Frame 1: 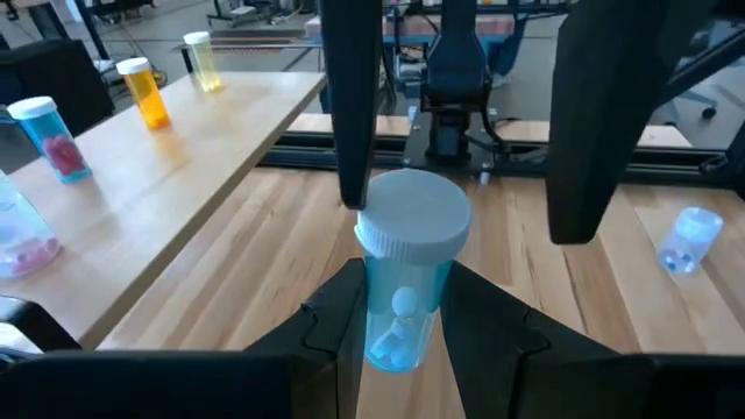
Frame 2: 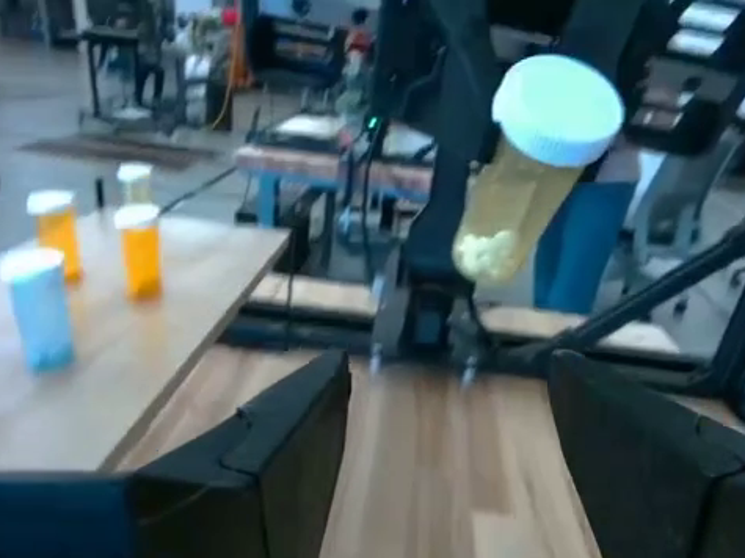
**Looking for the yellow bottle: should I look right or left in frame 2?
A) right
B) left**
B) left

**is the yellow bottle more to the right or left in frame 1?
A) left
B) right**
A) left

